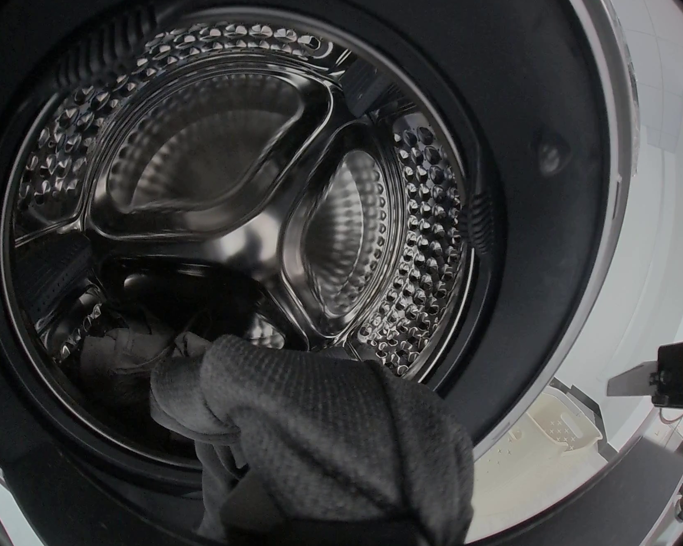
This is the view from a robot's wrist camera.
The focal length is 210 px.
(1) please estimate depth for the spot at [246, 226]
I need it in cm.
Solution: 25 centimetres
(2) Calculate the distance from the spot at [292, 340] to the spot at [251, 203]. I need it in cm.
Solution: 26 centimetres
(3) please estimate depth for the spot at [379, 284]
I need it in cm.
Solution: 40 centimetres
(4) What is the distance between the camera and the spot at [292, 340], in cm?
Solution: 39 centimetres
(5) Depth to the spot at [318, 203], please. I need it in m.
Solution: 0.30 metres
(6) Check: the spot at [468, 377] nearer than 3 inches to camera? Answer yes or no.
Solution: no
